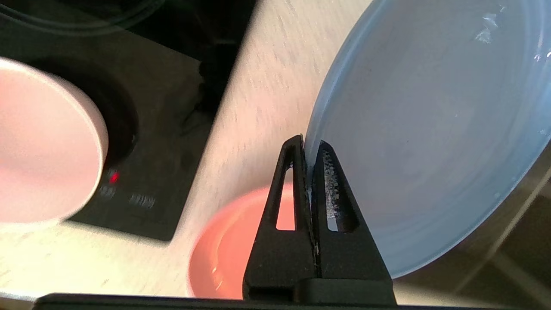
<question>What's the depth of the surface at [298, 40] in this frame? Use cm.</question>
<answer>26.2</answer>
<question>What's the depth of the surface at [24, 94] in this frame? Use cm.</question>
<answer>21.7</answer>
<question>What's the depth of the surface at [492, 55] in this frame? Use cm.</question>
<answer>17.8</answer>
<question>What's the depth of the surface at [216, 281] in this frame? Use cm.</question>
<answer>31.6</answer>
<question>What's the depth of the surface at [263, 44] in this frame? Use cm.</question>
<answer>25.8</answer>
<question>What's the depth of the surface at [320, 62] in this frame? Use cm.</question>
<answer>27.0</answer>
